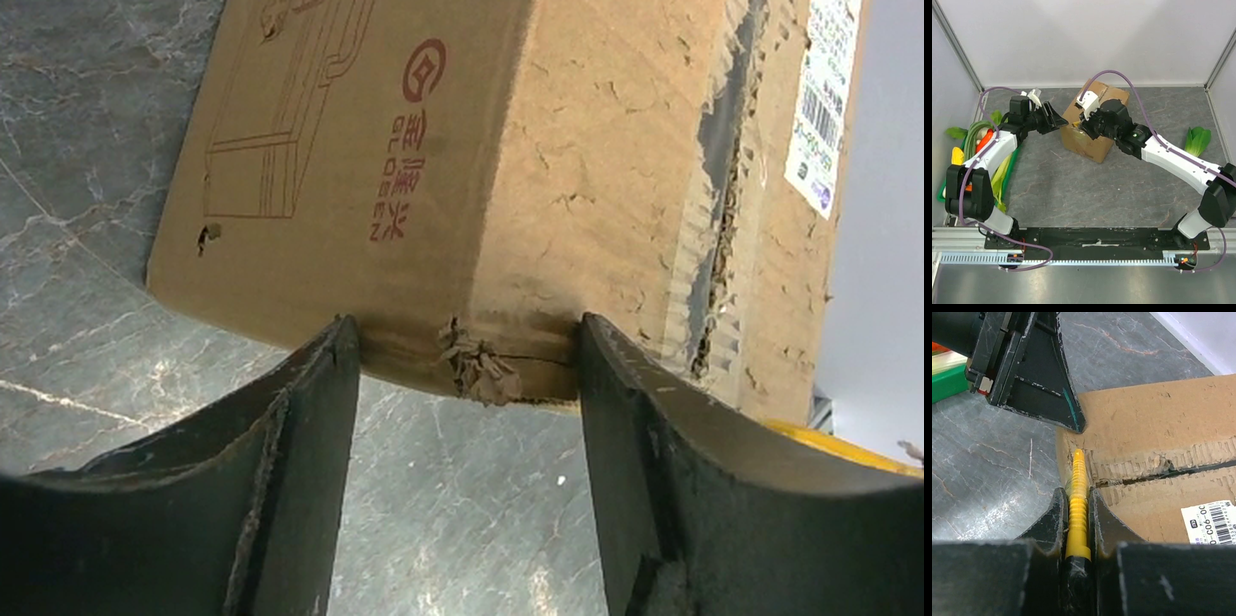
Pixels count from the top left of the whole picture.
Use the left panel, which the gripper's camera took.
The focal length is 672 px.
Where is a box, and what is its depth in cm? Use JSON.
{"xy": [484, 90], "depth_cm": 13.4}
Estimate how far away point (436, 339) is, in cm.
12.6
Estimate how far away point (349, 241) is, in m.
0.156
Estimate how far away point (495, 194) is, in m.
0.128
